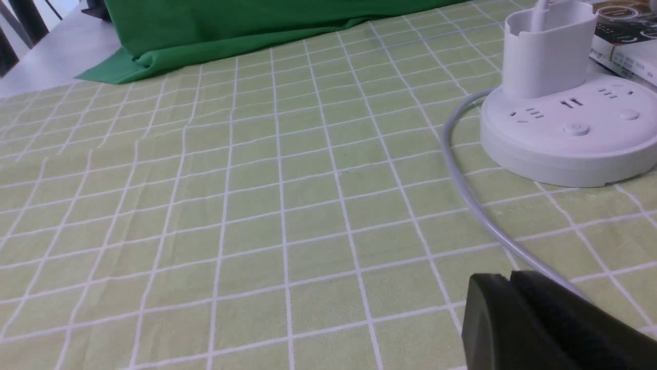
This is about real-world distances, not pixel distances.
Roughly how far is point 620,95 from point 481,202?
0.468ft

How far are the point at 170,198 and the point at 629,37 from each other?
1.416 ft

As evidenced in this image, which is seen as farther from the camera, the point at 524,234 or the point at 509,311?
the point at 524,234

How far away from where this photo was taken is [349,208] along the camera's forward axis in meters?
0.360

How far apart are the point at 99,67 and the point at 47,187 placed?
0.334m

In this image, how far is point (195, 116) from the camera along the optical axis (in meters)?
0.538

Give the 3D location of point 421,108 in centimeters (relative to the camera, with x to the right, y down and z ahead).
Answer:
(9.1, -8.2, 46.1)

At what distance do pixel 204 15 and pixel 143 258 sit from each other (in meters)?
0.445

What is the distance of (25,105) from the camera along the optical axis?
0.665m

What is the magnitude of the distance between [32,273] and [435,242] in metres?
0.311

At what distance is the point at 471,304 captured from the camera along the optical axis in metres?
0.114

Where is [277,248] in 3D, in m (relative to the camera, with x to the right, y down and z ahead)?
(-0.039, 0.042, 0.339)

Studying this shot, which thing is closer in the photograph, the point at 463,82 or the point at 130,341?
the point at 130,341

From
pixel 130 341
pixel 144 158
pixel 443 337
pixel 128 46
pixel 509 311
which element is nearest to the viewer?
pixel 509 311

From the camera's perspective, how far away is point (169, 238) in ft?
1.217

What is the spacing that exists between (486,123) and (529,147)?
0.161ft

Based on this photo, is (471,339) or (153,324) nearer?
(471,339)

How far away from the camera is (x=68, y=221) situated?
1.363ft

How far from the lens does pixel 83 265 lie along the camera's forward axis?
1.191 ft

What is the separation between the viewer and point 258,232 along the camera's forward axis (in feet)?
1.172

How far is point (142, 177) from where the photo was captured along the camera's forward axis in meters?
0.452

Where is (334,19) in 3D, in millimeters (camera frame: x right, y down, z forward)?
(6, -253, 689)

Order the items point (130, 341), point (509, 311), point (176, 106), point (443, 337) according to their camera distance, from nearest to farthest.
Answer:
point (509, 311) → point (443, 337) → point (130, 341) → point (176, 106)
